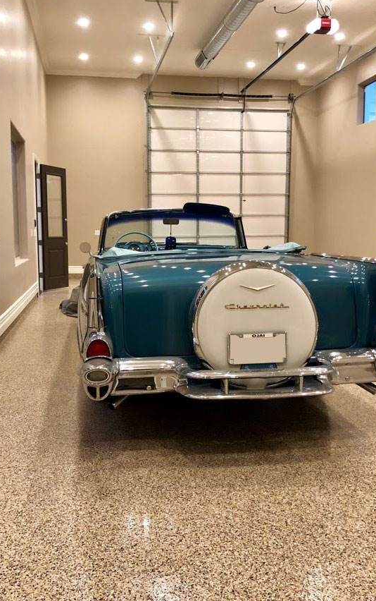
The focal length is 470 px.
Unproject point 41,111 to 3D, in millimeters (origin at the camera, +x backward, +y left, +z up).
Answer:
(-10177, 3137, 4048)

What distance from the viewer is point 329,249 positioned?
39.8 feet

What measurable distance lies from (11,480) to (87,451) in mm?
371

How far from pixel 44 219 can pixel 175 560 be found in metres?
8.57

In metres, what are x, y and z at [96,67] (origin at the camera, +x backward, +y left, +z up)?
(-11.34, 2.20, 5.58)

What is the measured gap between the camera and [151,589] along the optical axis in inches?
54.0

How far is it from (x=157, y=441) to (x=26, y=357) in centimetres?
216

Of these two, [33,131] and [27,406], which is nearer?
[27,406]

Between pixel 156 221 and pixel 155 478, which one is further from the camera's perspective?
pixel 156 221

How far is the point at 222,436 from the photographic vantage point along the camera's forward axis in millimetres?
2417

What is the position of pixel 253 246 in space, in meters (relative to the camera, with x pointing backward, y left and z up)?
(-12.77, -1.76, 1.46)

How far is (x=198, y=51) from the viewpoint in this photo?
1034 centimetres

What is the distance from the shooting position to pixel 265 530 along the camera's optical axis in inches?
64.9

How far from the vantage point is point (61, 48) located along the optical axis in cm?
1007

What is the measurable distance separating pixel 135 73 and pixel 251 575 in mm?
12265

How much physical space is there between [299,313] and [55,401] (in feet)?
5.60

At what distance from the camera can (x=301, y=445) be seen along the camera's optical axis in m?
2.33

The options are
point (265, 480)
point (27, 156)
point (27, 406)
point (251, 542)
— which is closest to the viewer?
point (251, 542)

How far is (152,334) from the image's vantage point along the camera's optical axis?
2234 mm

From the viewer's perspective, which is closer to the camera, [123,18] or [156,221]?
[156,221]

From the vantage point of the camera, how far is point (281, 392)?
6.88ft

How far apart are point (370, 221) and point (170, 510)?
9703 mm

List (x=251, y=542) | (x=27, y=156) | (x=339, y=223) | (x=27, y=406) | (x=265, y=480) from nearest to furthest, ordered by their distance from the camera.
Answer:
(x=251, y=542)
(x=265, y=480)
(x=27, y=406)
(x=27, y=156)
(x=339, y=223)
